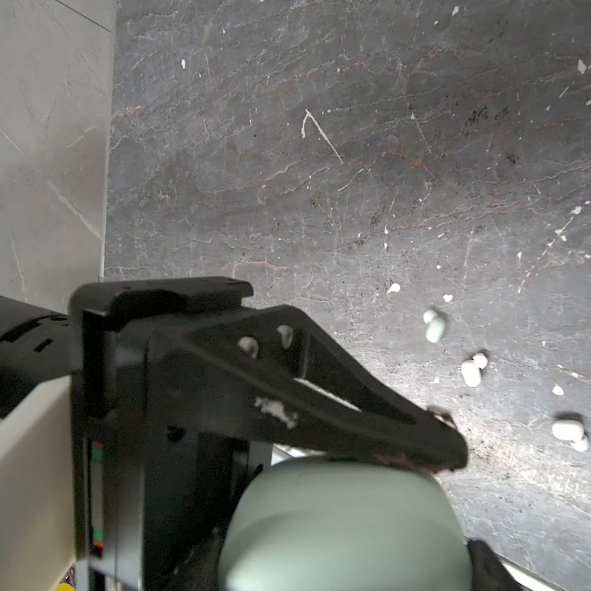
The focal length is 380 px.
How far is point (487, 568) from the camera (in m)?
0.083
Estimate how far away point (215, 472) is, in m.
0.123
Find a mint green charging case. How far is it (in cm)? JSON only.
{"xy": [341, 559], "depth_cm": 8.0}
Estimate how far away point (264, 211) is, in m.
0.431
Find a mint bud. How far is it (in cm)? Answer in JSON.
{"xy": [434, 328], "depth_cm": 33.8}
